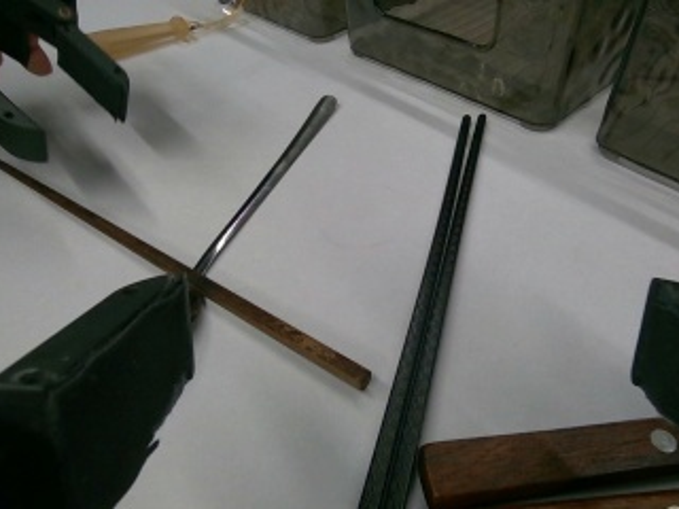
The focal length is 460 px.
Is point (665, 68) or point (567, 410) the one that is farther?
point (665, 68)

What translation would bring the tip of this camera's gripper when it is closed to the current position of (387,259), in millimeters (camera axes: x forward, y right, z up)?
(66, 4, 4)

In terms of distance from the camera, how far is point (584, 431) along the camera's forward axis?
11.7 cm

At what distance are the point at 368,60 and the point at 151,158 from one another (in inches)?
5.65

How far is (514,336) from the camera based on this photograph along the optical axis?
0.148 m

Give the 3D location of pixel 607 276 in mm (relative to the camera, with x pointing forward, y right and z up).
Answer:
(157, 95, -8)

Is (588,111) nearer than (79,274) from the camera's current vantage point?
No

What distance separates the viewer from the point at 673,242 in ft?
0.535

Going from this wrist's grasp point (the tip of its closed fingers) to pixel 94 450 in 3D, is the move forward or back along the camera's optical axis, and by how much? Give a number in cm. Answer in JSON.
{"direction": "back", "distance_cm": 5.2}

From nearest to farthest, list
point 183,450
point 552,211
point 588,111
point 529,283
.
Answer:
1. point 183,450
2. point 529,283
3. point 552,211
4. point 588,111

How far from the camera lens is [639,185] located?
18.4 cm

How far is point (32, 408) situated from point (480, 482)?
99mm

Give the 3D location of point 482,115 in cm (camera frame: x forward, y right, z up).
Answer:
(22.8, 7.2, 7.0)

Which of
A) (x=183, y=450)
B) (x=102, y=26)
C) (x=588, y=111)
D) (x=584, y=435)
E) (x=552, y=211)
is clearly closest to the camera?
(x=584, y=435)

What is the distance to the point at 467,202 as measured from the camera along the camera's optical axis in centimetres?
19.1

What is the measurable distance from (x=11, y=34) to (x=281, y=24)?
6.58 inches

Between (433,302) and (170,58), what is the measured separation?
28.1 cm

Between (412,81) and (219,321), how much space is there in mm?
179

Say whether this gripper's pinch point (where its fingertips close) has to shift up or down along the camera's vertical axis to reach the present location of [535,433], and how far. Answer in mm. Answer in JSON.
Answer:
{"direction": "down", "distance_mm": 41}

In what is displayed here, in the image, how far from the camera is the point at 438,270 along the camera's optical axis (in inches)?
6.68

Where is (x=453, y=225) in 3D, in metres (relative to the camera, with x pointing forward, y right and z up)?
(0.183, 0.046, 0.011)

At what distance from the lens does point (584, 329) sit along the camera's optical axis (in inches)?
5.72

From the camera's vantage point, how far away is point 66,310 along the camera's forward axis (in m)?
0.185

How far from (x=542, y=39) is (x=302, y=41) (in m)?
0.182

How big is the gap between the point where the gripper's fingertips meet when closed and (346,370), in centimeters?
4.6

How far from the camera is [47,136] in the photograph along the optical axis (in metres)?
0.283

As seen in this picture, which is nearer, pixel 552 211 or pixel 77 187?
pixel 552 211
